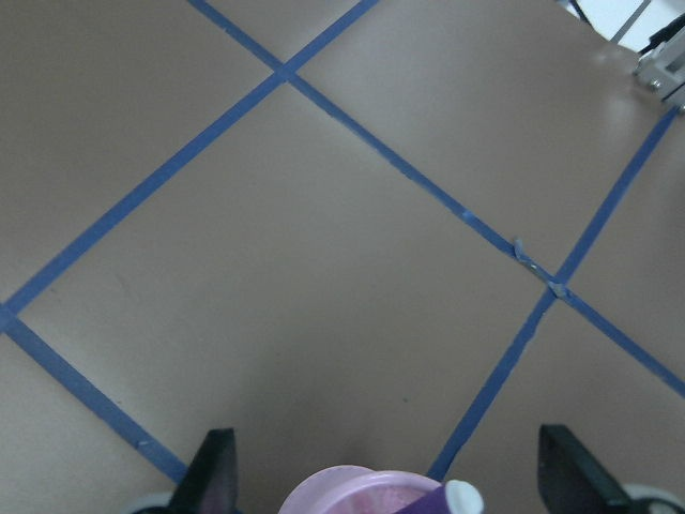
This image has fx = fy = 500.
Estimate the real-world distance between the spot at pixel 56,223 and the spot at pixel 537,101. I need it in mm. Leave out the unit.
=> 358
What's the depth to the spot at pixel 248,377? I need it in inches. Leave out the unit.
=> 11
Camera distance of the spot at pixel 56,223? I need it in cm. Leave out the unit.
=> 30
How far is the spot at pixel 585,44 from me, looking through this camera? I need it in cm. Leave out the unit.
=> 43
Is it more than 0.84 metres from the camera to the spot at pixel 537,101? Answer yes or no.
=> No.
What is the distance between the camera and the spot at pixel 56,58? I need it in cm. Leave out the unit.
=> 33
